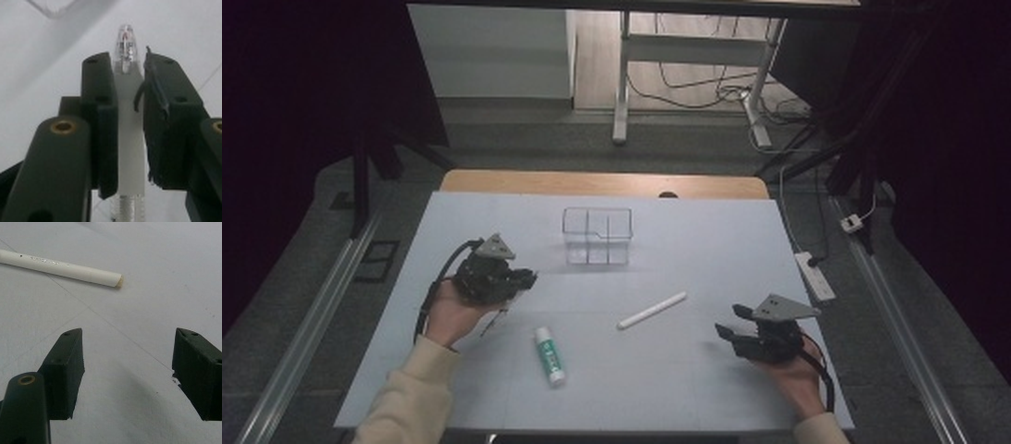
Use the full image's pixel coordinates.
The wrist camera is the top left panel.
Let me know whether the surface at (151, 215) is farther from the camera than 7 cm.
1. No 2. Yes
2
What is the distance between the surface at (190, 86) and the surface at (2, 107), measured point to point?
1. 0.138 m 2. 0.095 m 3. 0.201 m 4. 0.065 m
1
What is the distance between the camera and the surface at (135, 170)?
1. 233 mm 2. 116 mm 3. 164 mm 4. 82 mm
2
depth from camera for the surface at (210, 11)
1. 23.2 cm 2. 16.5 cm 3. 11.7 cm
1
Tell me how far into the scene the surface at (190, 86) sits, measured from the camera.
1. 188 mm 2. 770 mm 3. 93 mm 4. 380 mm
3
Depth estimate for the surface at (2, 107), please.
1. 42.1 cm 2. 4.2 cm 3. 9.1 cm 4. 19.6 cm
4
